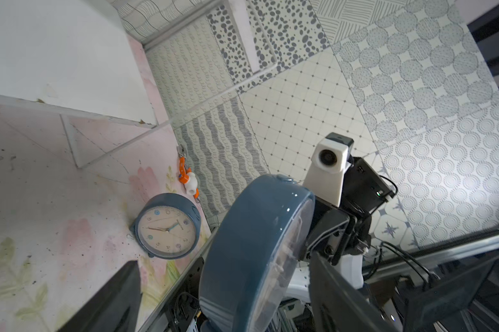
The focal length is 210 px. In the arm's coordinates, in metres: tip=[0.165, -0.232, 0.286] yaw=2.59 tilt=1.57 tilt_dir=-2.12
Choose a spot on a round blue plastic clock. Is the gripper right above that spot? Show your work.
Round blue plastic clock: pixel (167, 222)
Where the gripper would land: below the picture
Gap right in the picture: about 0.133 m
Gap up in the picture: about 0.250 m
Picture right, in the arm's axes = (cos(yaw), sin(yaw)) = (cos(2.59), sin(2.59)) = (-0.852, 0.524)
Picture up, in the arm's axes = (-sin(yaw), cos(yaw)) = (-0.524, -0.852)
Move = gap right * picture right + gap up * picture up = 0.133 * (-0.852, 0.524) + 0.250 * (-0.524, -0.852) = (-0.244, -0.143) m
New position = tip + move = (0.165, -0.232) + (-0.244, -0.143) = (-0.079, -0.375) m
Distance to move = sqrt((-0.244)^2 + (-0.143)^2) = 0.283 m
Lined up (within 0.02 m)? 0.283 >= 0.02, so no
